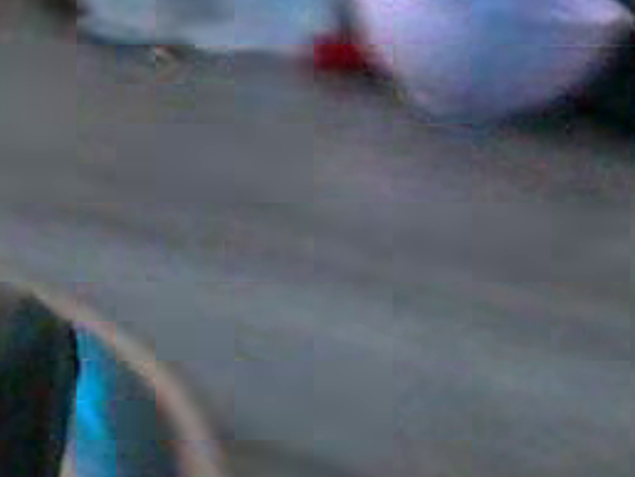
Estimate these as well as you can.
Along the camera's viewing axis, how much farther is point (x=310, y=25) than point (x=171, y=221)? -> 0.202 metres.
Would you say point (x=277, y=18) sits under 0.3 metres away from the camera? Yes or no? -> No.
Is point (x=478, y=310) more in the foreground than point (x=245, y=35)? Yes or no? -> Yes.
How far is point (x=401, y=82) from me, looking through this camera? -> 0.507 metres.
Point (x=347, y=426) — depth? -> 0.234 metres.
